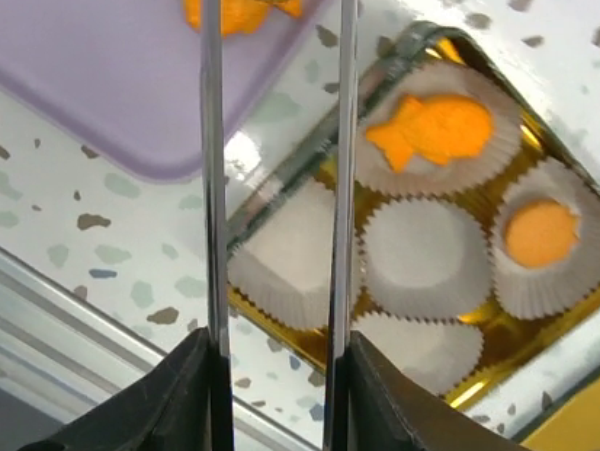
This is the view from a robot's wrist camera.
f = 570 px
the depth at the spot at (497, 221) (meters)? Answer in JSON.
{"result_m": 0.314}
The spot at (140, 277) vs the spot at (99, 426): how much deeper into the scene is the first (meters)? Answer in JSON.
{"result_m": 0.261}
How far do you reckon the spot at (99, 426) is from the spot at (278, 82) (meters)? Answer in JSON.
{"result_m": 0.246}
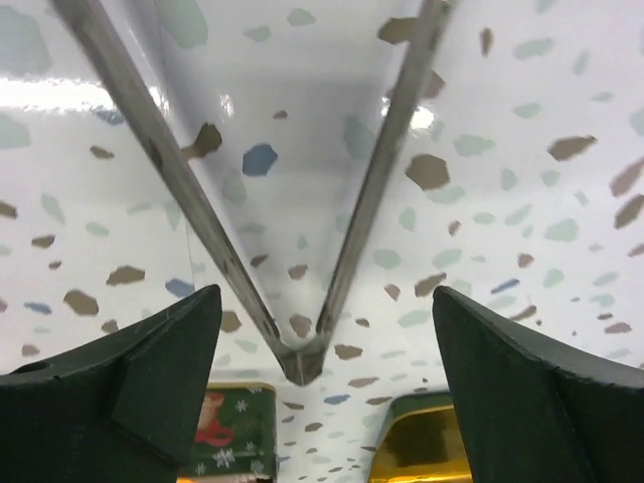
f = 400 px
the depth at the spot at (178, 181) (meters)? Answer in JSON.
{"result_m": 0.158}
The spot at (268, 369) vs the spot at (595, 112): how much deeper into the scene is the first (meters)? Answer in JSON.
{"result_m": 0.089}
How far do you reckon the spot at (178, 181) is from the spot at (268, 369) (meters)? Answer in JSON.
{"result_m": 0.139}
